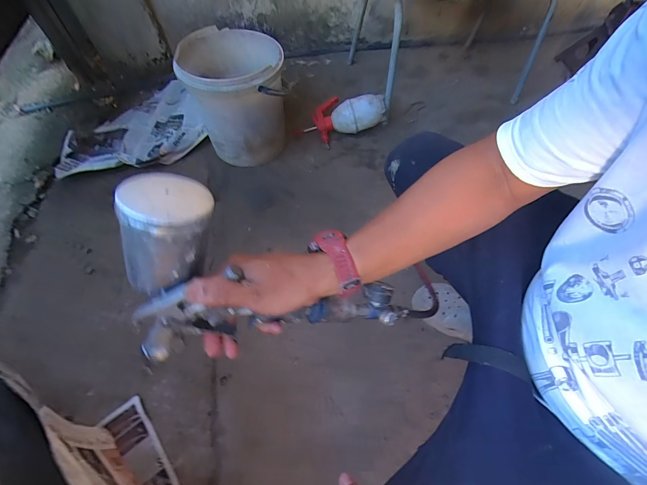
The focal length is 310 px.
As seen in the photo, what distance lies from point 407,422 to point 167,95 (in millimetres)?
1285

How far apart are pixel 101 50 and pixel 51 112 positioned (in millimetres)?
295

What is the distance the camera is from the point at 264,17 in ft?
3.468

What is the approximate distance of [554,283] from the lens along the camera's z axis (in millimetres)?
333

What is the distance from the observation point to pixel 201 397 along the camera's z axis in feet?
2.287

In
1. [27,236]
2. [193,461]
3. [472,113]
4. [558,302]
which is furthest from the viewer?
[472,113]

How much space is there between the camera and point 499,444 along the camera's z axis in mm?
358

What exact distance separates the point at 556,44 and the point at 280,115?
114.2cm

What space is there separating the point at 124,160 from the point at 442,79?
1.168 metres

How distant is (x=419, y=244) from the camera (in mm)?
340

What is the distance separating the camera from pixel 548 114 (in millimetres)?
274

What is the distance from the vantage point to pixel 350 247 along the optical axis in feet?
1.068

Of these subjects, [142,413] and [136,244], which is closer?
[136,244]

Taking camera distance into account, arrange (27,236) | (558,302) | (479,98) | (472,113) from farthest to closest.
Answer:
(479,98), (472,113), (27,236), (558,302)

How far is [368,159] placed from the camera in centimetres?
103.4

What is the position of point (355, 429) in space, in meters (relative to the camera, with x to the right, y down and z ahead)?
(0.068, 0.397, 0.656)

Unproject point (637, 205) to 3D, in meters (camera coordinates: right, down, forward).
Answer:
(0.245, -0.029, 0.242)

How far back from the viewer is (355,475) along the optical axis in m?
0.604

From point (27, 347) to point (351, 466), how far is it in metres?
0.805

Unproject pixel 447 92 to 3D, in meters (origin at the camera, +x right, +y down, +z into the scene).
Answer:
(0.467, -0.565, 1.165)

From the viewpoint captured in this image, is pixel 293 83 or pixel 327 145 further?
pixel 293 83

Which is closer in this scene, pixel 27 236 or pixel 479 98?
pixel 27 236

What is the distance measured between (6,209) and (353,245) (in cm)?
116.0
